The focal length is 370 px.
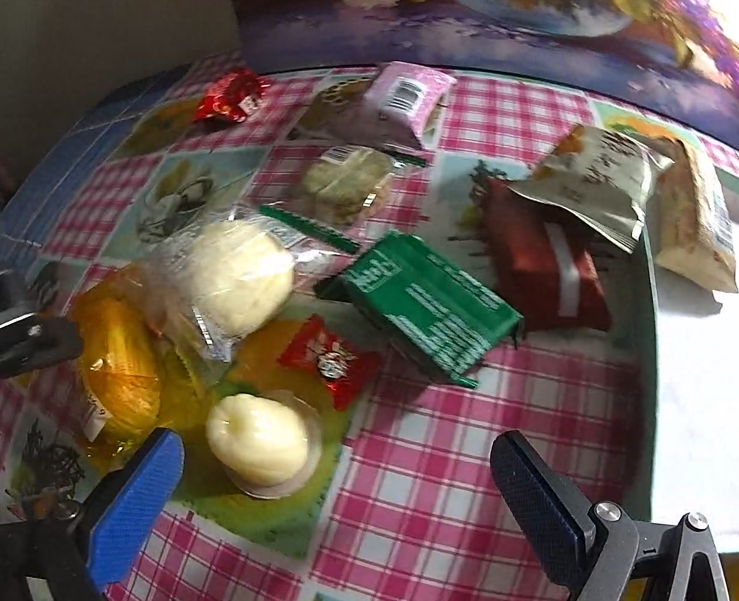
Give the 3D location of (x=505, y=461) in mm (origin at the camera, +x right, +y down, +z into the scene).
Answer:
(41, 46, 97)

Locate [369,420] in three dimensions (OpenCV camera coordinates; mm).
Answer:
(0, 50, 150)

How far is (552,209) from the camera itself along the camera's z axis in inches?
6.39

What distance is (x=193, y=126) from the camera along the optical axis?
12.43 inches

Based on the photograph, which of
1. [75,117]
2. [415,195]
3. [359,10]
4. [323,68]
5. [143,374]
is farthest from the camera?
[75,117]

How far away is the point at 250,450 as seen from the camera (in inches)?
4.66

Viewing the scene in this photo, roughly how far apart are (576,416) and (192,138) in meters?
0.36

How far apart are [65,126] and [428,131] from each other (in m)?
0.95

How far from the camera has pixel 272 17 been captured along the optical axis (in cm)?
29.7

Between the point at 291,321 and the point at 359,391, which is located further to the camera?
the point at 291,321

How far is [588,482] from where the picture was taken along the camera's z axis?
0.12 metres

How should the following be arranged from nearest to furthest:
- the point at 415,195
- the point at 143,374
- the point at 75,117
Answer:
the point at 143,374 → the point at 415,195 → the point at 75,117

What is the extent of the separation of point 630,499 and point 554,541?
0.08 metres

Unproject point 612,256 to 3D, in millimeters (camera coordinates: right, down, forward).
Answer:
(134, -26, 172)

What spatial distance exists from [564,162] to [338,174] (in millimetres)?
122

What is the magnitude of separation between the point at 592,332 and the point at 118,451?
0.23 metres

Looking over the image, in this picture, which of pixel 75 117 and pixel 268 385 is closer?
pixel 268 385

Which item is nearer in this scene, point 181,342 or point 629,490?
point 629,490

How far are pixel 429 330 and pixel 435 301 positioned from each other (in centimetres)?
1.3

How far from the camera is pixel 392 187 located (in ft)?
0.66

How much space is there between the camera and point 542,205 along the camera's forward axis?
0.538ft

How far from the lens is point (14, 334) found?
72 millimetres

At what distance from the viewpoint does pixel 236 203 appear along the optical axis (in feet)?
0.77
